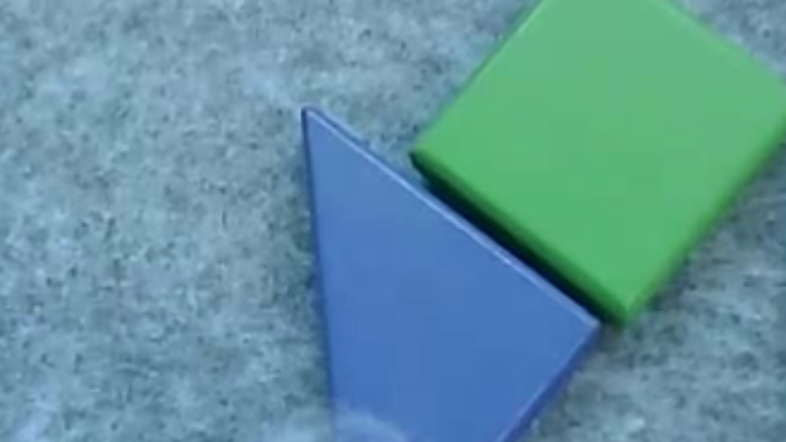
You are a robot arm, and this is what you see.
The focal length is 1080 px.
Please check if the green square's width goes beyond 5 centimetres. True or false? False
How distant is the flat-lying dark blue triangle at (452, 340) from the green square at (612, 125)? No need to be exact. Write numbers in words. Three centimetres
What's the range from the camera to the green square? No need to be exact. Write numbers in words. Thirteen centimetres
